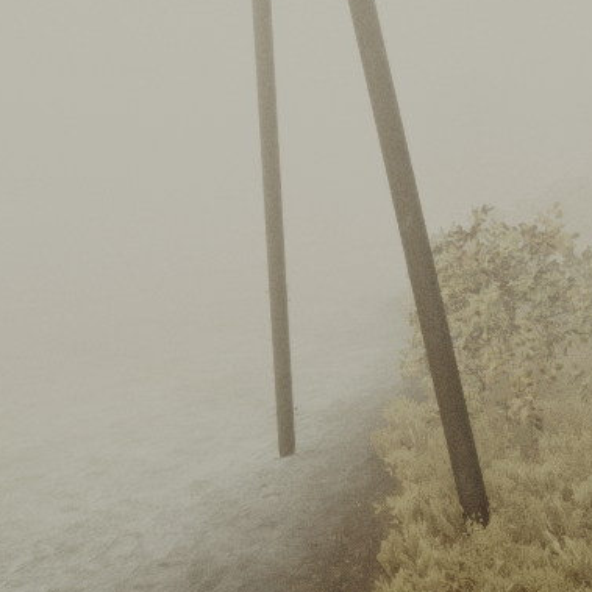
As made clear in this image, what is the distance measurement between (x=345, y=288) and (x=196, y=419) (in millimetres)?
20143

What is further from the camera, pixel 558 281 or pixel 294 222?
pixel 294 222

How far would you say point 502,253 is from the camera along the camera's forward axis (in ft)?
23.5

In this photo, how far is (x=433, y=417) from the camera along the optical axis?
25.9 ft

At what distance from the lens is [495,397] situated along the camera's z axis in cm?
746

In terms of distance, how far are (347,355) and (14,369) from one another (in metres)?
21.7

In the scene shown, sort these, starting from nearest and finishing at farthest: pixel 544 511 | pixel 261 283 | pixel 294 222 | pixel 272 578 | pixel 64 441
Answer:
pixel 544 511 < pixel 272 578 < pixel 64 441 < pixel 261 283 < pixel 294 222

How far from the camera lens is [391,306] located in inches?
784

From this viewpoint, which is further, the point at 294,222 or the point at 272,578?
the point at 294,222

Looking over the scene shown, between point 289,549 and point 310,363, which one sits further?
point 310,363

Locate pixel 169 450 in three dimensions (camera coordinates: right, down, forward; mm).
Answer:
(-2479, 3053, 10002)

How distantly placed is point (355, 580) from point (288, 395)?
127 inches

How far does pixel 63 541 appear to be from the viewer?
7.35m

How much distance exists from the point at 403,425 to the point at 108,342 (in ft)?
88.5

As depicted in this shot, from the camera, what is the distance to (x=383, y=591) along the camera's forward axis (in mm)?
4287

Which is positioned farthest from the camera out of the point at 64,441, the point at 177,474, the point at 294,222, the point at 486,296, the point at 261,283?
the point at 294,222

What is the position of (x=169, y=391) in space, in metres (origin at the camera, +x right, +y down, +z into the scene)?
(-3.71, 2.81, 14.93)

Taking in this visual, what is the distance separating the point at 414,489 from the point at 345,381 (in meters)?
6.09

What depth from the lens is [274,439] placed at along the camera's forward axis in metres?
9.22

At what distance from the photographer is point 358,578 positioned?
5023 mm
